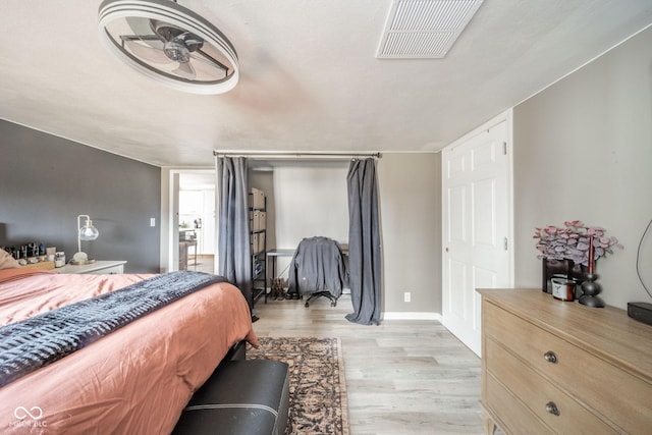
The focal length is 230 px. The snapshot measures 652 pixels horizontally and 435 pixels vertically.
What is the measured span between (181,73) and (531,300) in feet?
7.23

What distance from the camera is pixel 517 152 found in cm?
173

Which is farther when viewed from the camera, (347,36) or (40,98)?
(40,98)

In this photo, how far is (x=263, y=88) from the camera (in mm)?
1479

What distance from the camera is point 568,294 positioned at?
1211mm

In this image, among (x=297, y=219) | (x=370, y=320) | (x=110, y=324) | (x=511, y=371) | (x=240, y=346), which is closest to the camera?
(x=110, y=324)

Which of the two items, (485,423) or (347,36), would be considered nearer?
(347,36)

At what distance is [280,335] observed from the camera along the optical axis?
8.02 feet

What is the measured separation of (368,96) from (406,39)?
519 mm

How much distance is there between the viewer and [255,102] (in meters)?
1.66

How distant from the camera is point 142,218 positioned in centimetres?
356

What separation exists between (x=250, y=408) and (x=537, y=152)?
2255mm

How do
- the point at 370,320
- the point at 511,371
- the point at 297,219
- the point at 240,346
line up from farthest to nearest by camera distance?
the point at 297,219, the point at 370,320, the point at 240,346, the point at 511,371

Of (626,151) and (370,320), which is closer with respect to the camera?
(626,151)

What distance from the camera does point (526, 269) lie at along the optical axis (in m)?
1.66

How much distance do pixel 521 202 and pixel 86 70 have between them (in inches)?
117

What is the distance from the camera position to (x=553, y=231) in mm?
1311

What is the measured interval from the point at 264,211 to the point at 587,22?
3.65 metres

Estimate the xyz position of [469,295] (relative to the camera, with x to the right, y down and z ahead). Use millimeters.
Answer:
(1436, 787, 2291)

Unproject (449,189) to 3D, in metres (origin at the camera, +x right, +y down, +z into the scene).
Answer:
(1.41, -0.31, 2.60)

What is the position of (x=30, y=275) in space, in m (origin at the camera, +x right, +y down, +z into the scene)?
(-2.28, 0.45, 1.76)

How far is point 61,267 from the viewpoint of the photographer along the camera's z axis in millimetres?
2322

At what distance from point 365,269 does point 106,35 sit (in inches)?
105
